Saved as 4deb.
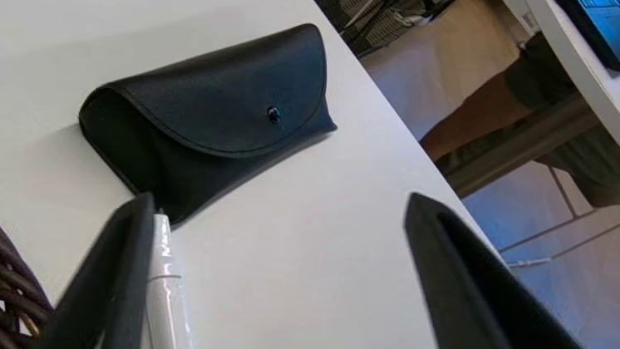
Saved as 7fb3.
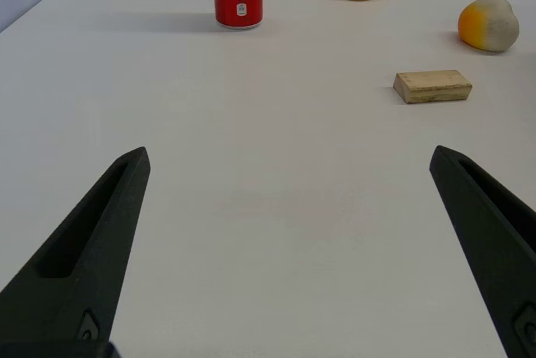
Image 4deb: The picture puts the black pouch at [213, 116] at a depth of 27.7 centimeters.
